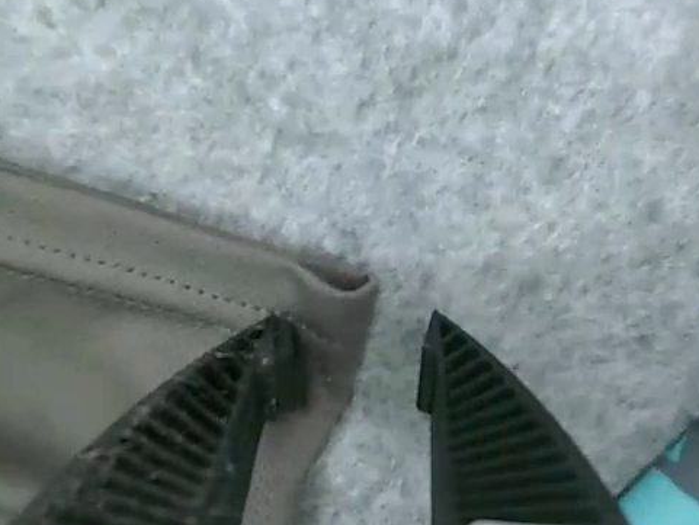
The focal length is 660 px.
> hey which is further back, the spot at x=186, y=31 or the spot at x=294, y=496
The spot at x=294, y=496.
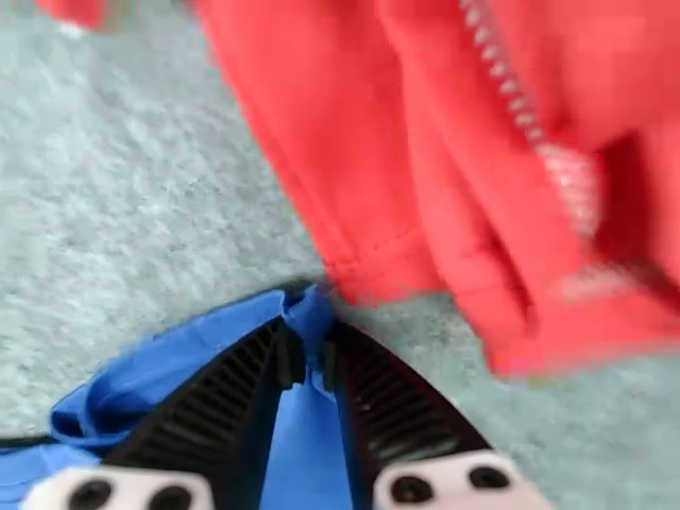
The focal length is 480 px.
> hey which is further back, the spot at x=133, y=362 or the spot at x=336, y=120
The spot at x=133, y=362.
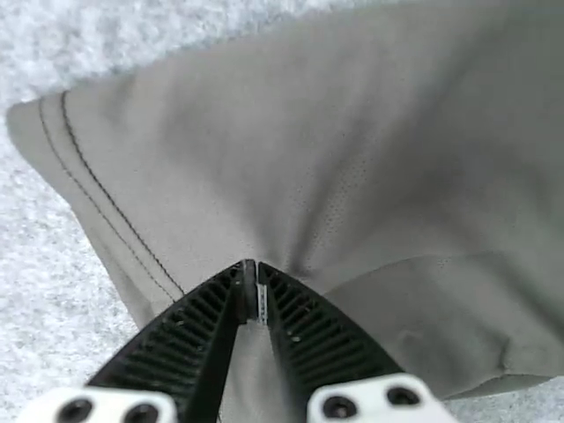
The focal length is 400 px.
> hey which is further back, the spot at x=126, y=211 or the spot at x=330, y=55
The spot at x=126, y=211.
